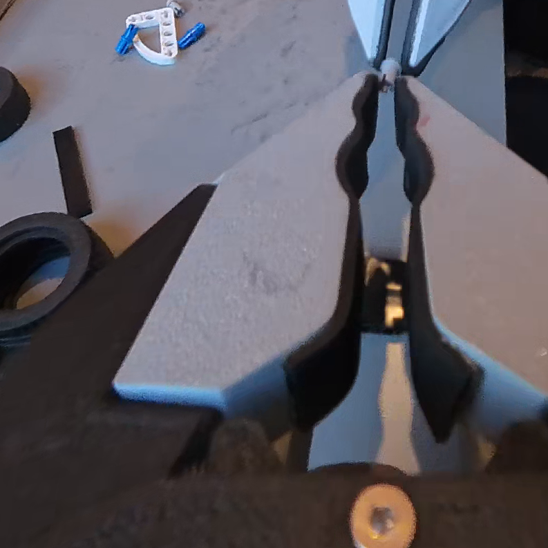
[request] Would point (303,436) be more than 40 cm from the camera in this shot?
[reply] no
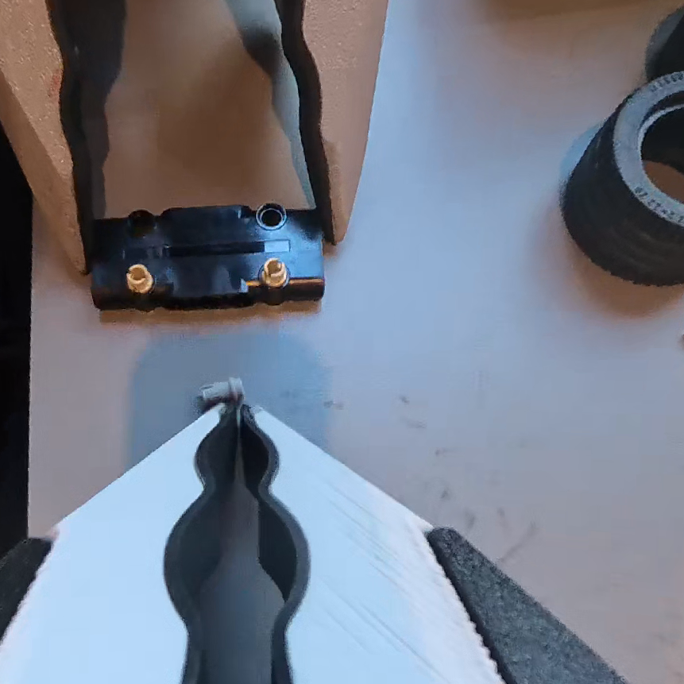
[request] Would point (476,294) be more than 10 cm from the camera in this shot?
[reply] yes
